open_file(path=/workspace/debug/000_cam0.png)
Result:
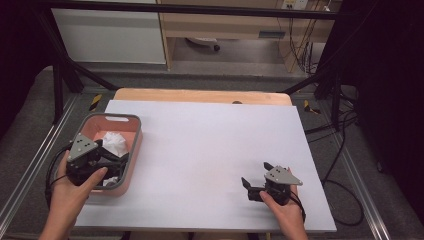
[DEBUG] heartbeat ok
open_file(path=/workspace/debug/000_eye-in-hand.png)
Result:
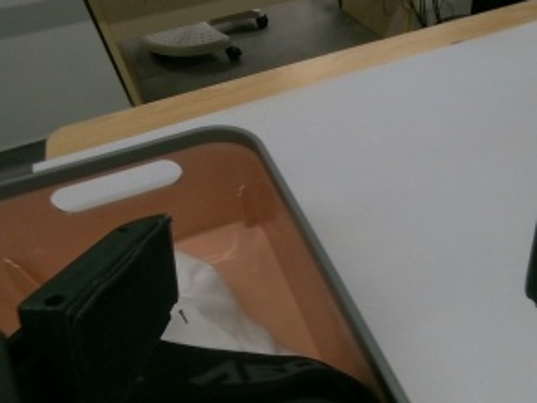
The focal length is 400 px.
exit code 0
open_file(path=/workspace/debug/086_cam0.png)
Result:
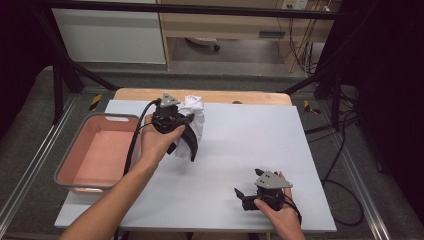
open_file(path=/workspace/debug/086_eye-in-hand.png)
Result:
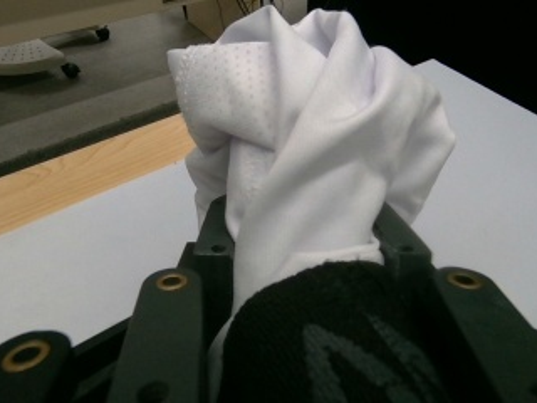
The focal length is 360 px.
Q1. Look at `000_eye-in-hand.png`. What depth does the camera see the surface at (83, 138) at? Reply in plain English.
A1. Maybe 47.7cm.

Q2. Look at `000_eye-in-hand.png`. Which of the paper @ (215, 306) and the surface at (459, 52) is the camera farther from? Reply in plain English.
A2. The surface at (459, 52) is further away.

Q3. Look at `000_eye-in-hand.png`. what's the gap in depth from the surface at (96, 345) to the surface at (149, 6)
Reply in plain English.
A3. Close to 129.0cm.

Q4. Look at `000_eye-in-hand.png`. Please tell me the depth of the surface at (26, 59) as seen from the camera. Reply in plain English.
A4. Estimated at 127.6cm.

